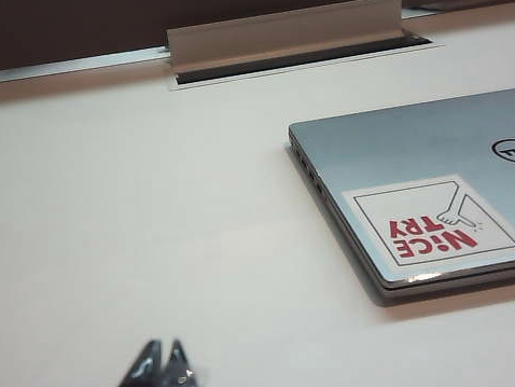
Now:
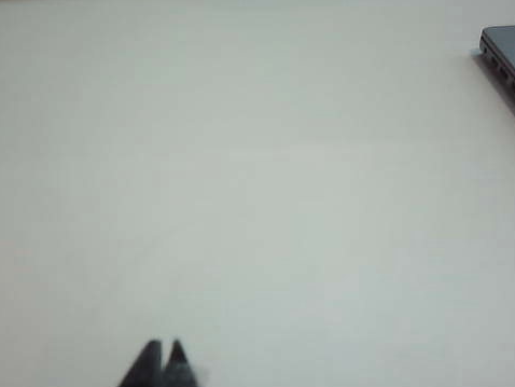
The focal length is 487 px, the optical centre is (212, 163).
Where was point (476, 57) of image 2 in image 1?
[288, 149]
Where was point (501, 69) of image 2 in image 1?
[302, 160]
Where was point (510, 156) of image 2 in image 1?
[305, 238]
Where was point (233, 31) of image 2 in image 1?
[83, 143]
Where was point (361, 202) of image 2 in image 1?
[179, 299]
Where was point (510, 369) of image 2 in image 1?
out of view
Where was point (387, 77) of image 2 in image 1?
[214, 174]
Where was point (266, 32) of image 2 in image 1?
[114, 141]
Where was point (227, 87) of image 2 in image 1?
[71, 200]
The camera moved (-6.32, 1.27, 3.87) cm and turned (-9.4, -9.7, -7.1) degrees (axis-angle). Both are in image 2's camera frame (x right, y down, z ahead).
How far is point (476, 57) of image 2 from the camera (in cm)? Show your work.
Match in image 1: (288, 149)
Lens distortion: small
Corrected for the turn = (288, 149) rotated by (9.4, 9.7, 7.1) degrees = (384, 81)
Parallax in x = 384 - 476 = -92 px
Pixels from centre = 384 - 212 = 172 px
Depth = (focal length * move right - pixels from centre * move ahead) / parallax = (487 * (-6.32) - 172 * 3.87) / (-92) = (-3077.84 - 665.64) / (-92) = -3743.48 / (-92) = 40.7 cm
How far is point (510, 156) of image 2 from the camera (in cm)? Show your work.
Match in image 1: (305, 238)
Lens distortion: small
Corrected for the turn = (305, 238) rotated by (9.4, 9.7, 7.1) degrees = (387, 176)
Parallax in x = 387 - 510 = -123 px
Pixels from centre = 387 - 212 = 175 px
Depth = (focal length * move right - pixels from centre * move ahead) / parallax = (487 * (-6.32) - 175 * 3.87) / (-123) = (-3077.84 - 677.25) / (-123) = -3755.09 / (-123) = 30.5 cm
